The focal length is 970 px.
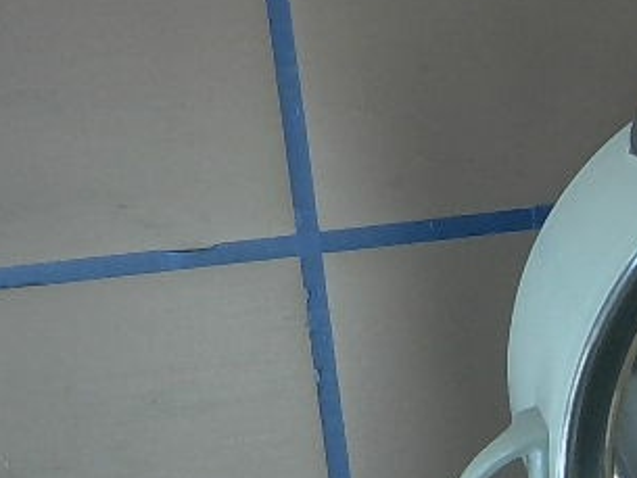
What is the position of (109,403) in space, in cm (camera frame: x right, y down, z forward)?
(-9.4, 7.4, 44.9)

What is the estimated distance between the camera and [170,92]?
0.416m

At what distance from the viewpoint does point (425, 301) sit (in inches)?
16.72

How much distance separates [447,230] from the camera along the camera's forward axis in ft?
1.367

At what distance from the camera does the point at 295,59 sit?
40.8 cm

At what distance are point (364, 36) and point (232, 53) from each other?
5.7 centimetres

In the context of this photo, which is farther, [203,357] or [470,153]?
[203,357]

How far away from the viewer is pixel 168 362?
44.2 cm

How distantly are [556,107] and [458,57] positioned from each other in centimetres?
4.7

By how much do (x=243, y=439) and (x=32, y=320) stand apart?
0.356 ft

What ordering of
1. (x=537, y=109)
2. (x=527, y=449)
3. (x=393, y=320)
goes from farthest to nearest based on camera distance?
(x=393, y=320) → (x=537, y=109) → (x=527, y=449)

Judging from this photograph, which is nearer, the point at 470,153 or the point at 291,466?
the point at 470,153

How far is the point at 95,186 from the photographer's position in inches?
16.86

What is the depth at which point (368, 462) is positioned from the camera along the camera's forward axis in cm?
44.3

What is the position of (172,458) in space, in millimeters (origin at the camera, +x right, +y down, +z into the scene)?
(-66, 99, 452)

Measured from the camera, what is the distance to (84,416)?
45.1cm

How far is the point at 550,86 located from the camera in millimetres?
400

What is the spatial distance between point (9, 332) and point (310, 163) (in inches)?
6.17

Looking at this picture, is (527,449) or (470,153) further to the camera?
(470,153)

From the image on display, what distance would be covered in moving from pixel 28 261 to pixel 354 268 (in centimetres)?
14.5

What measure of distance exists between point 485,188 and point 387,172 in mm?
43

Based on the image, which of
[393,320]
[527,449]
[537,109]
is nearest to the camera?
[527,449]

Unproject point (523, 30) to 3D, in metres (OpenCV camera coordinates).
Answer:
(0.086, -0.087, 0.396)
